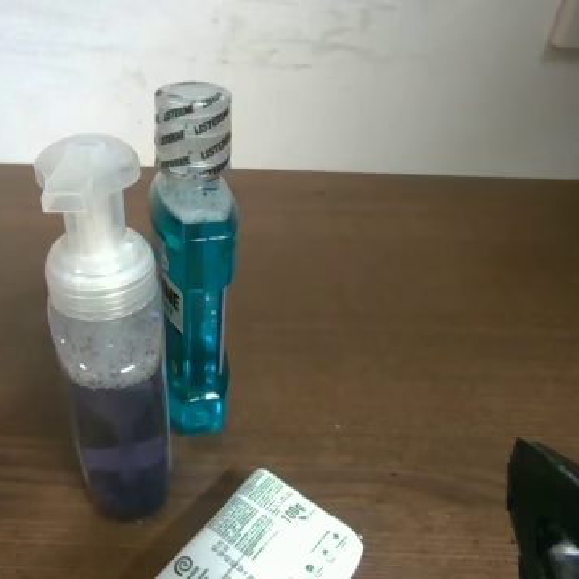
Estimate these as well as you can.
Operator: Turn this photo 90° to the right: does the teal mouthwash bottle located at (192, 195) end up below or above the foam pump bottle located at (102, 280)?
[A] above
[B] below
Robot: [B]
Operator: If this photo were mirrored top-to-bottom, would the foam pump bottle located at (102, 280) appear on the left or right of the teal mouthwash bottle located at (192, 195)?
[A] left
[B] right
Robot: [A]
